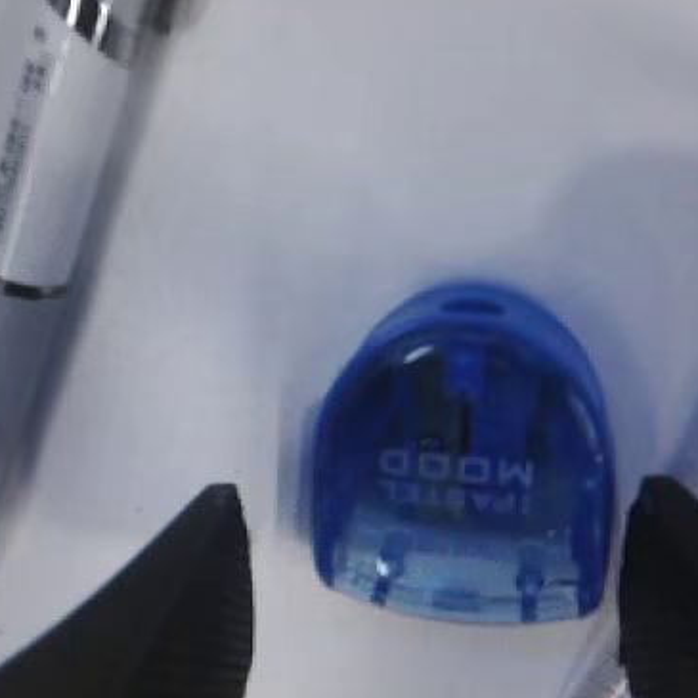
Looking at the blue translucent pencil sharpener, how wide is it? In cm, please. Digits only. 3.5
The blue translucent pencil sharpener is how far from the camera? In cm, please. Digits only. 10.8
